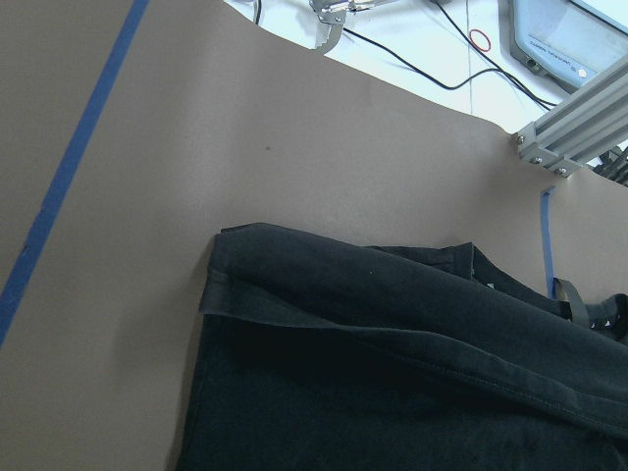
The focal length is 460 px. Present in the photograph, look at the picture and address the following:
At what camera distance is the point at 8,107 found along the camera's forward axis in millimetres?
284

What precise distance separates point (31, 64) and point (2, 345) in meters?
0.184

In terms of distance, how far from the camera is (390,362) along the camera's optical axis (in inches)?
11.83

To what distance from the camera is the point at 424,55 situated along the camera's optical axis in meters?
0.638

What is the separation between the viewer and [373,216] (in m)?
0.364

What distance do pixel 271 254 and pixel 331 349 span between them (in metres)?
0.073

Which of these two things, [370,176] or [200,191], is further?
[370,176]

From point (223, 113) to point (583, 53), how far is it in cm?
69.5

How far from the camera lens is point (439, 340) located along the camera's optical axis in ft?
1.000

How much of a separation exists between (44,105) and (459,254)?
0.320 meters

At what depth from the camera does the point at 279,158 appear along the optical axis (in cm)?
34.9

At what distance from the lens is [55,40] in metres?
0.313

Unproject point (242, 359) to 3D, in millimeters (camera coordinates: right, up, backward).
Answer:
(-44, -74, -278)

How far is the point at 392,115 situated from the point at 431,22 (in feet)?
1.137

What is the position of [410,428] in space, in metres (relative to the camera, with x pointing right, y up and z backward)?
(0.062, -0.122, -0.294)

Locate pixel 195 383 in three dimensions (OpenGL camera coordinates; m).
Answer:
(-0.069, -0.084, -0.266)

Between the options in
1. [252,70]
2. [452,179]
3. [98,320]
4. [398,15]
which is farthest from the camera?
[398,15]

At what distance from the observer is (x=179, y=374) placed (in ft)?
0.872

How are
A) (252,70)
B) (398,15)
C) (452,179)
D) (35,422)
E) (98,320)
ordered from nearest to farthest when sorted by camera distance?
(35,422), (98,320), (252,70), (452,179), (398,15)

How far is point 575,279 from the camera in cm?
42.8

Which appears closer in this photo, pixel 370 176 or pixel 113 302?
pixel 113 302

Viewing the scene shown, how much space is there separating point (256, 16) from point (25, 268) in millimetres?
409

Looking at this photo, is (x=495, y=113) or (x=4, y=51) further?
(x=495, y=113)
